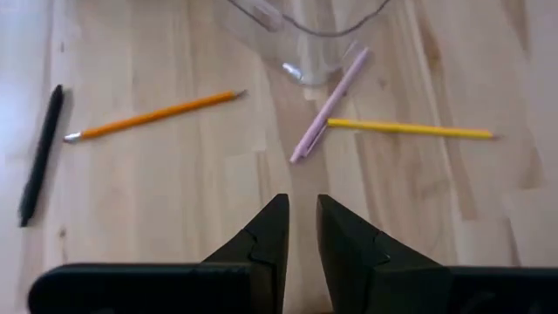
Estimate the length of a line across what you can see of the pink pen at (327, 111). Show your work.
Physical span ≈ 14.2 cm
Edges: (294, 162), (368, 51)
Apparent span = √((368 - 294)² + (162 - 51)²) = 133 px
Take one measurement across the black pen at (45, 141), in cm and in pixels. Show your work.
Physical span ≈ 14.5 cm
Edges: (21, 226), (61, 85)
Apparent span = √((61 - 21)² + (226 - 85)²) = 147 px
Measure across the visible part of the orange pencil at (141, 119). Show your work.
Physical span ≈ 19.2 cm
Edges: (65, 140), (245, 91)
Apparent span = √((245 - 65)² + (140 - 91)²) = 187 px
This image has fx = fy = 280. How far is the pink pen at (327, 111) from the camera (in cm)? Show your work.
Depth = focal length · physical span / apparent span = 280 · 14.2 / 133 = 29.9 cm
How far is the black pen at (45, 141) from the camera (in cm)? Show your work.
Depth = focal length · physical span / apparent span = 280 · 14.5 / 147 = 27.6 cm
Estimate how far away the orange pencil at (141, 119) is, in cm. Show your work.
Depth = focal length · physical span / apparent span = 280 · 19.2 / 187 = 28.7 cm
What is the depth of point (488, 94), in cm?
28.9
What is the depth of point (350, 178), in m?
0.276
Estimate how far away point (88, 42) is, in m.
0.306
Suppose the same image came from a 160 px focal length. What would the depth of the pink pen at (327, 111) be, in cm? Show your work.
Depth = focal length · physical span / apparent span = 160 · 14.2 / 133 = 17.1 cm
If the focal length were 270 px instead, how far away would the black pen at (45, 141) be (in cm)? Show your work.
Depth = focal length · physical span / apparent span = 270 · 14.5 / 147 = 26.6 cm
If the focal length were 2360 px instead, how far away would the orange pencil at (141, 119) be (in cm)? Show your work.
Depth = focal length · physical span / apparent span = 2360 · 19.2 / 187 = 242.3 cm
